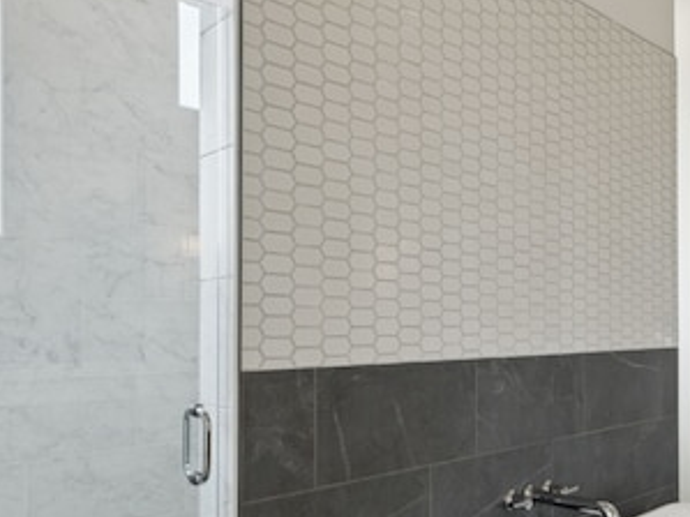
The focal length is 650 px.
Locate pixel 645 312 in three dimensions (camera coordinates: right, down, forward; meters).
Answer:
(1.09, 0.20, 2.23)

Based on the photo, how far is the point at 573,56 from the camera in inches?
81.1

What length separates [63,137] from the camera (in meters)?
2.45

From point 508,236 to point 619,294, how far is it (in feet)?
2.01

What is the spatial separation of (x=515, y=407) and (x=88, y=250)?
1613 millimetres

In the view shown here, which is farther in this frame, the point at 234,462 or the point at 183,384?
the point at 183,384

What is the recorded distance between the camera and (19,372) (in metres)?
2.32

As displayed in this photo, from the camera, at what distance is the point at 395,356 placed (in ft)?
4.93

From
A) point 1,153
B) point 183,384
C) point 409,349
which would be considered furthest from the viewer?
point 1,153

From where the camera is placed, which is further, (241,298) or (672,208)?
(672,208)

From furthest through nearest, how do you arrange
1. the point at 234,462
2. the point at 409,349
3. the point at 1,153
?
the point at 1,153, the point at 409,349, the point at 234,462

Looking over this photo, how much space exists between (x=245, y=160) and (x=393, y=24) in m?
0.55

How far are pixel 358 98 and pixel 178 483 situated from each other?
4.42ft

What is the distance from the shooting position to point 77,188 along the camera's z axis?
2.46 metres

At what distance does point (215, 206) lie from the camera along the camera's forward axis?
1.36 meters

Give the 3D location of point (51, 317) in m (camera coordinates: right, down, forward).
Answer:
(-1.00, 0.22, 2.40)

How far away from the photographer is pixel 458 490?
62.2 inches

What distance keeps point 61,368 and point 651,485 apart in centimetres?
216

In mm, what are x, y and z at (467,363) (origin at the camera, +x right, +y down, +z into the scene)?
(324, 276, 1644)

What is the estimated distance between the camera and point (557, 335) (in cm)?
189

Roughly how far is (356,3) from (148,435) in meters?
1.62

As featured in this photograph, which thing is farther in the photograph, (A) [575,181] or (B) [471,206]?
(A) [575,181]

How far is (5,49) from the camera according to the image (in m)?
2.39
